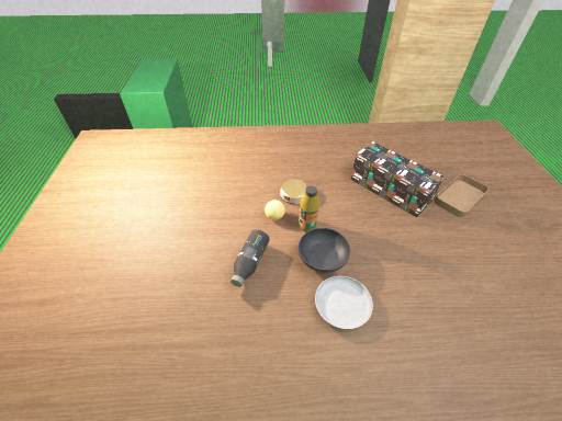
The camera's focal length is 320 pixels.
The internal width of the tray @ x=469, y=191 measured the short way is 9.3 centimeters.
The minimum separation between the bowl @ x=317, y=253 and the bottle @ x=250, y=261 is 8.0 centimeters.
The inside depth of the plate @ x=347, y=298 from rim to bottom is 1.4 centimeters.
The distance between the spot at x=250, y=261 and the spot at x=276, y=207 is 18.6 centimeters.
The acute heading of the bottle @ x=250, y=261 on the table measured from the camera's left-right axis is 70 deg.
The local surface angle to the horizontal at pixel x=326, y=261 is 0 deg.
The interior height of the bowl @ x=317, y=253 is 3.7 centimeters.
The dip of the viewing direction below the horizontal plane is 47 deg.
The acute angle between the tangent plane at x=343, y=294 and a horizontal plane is 0 deg.
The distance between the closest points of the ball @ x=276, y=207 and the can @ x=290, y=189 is 3.6 centimeters.
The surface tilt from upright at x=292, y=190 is 89 deg.
